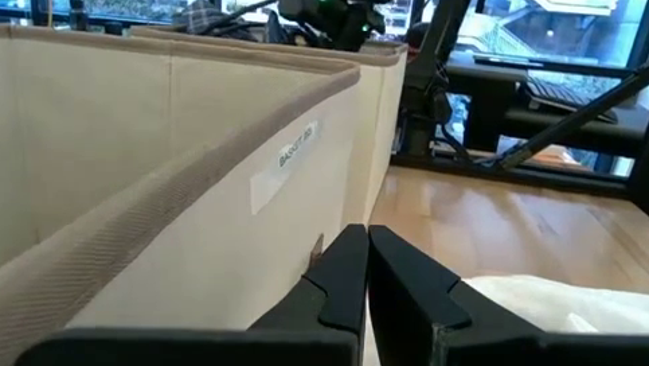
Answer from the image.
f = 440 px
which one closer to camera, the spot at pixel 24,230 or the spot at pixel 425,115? the spot at pixel 24,230
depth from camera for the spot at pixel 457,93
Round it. 37 inches
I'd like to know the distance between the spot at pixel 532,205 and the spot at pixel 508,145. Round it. 14 inches
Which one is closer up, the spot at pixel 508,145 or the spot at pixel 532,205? the spot at pixel 532,205
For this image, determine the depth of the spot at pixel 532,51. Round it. 111 inches
